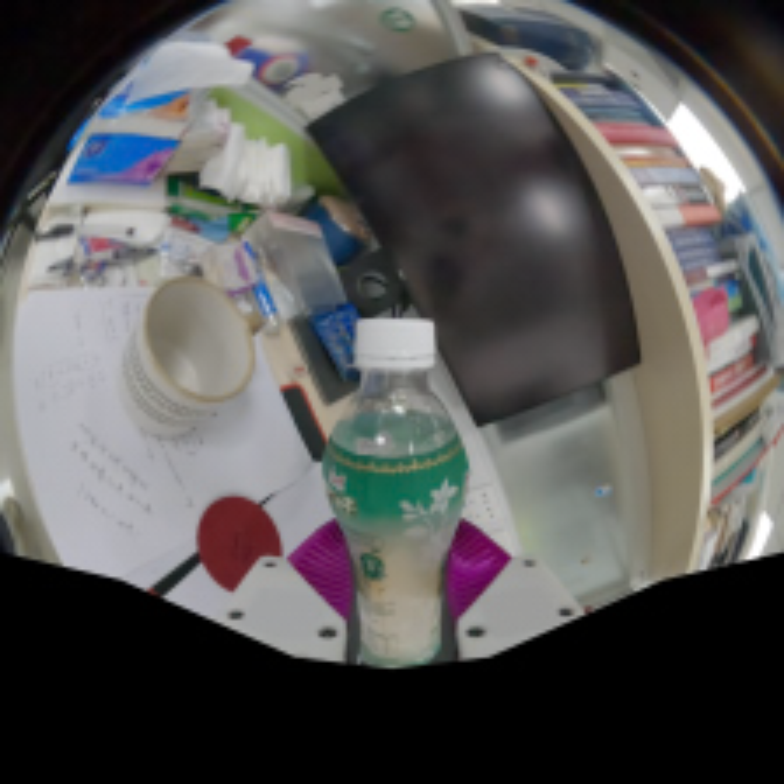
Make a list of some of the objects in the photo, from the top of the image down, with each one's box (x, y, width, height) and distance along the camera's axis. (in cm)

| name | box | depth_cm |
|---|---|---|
| black monitor | [308, 52, 332, 372] | 34.7 |
| white ceramic mug | [119, 276, 137, 162] | 21.4 |
| blue plastic package | [312, 304, 48, 78] | 44.6 |
| white paper sheet | [122, 466, 210, 154] | 29.0 |
| red round coaster | [196, 497, 88, 95] | 20.4 |

